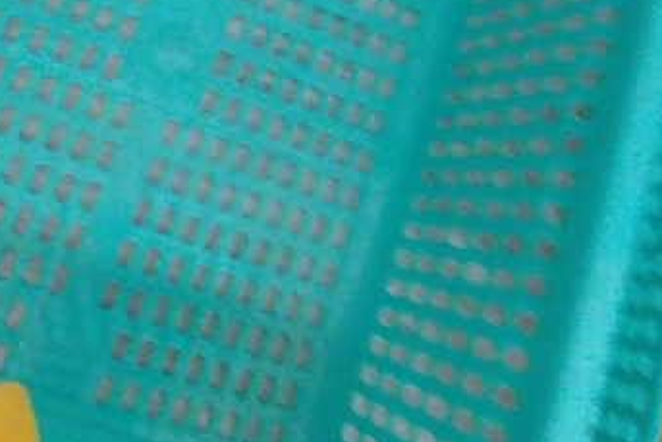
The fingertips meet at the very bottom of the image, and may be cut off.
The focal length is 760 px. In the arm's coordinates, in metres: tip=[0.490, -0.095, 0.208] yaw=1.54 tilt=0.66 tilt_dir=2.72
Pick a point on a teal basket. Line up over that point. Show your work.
Teal basket: pixel (197, 53)
Going straight down, the gripper lands at: (201, 320)
Error right in the picture ≈ -0.004 m
Error up in the picture ≈ 0.096 m
Picture right, in the arm's axes = (cos(yaw), sin(yaw)) = (cos(1.54), sin(1.54)) = (0.031, 1.000)
Picture up, in the arm's axes = (-sin(yaw), cos(yaw)) = (-1.000, 0.031)
Move = error right × picture right + error up × picture up = -0.004 × (0.031, 1.000) + 0.096 × (-1.000, 0.031) = (-0.096, -0.001) m
New position = tip + move = (0.490, -0.095) + (-0.096, -0.001) = (0.394, -0.096) m
Distance to move = √((-0.096)² + (-0.001)²) = 0.096 m
Lined up to begin with (within 0.02 m)? 0.096 ≥ 0.02, so no
